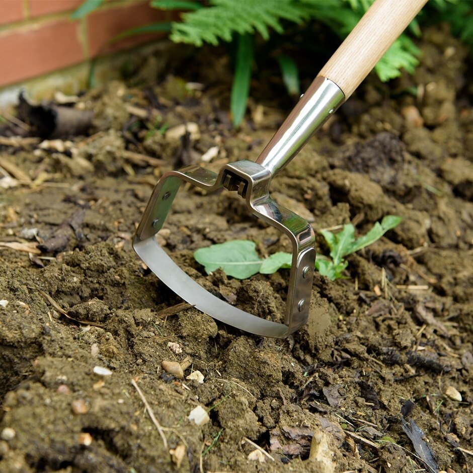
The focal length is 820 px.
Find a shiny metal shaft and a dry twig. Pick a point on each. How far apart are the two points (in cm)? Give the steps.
Shiny metal shaft: at (301, 123), depth ~ 66.6 cm
Dry twig: at (151, 414), depth ~ 59.6 cm
Gap across the image ~ 24.8 cm
Depth gap = 66.6 - 59.6 = 7.0 cm
Distance = sqrt(gap across the image**2 + depth gap**2) = sqrt(24.8**2 + 7.0**2) = 25.8 cm
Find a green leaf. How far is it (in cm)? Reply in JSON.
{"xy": [241, 78], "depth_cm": 103.1}
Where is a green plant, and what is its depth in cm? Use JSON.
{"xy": [252, 263], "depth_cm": 75.4}
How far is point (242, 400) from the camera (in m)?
0.63
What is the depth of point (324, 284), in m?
0.75
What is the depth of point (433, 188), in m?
0.94
